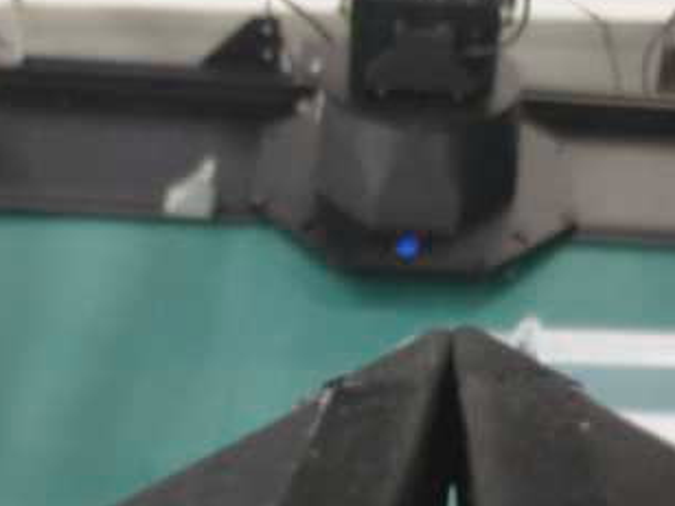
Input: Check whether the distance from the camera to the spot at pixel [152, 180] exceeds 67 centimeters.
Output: yes
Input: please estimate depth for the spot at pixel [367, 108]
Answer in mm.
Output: 807 millimeters, roughly.
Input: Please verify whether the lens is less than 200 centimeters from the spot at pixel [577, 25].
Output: yes
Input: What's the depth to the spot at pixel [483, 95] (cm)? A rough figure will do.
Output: I'd estimate 82 centimeters.
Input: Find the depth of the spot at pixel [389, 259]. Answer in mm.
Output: Approximately 806 millimeters.
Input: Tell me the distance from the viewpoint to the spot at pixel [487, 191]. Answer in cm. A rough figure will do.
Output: Somewhere near 82 centimeters.
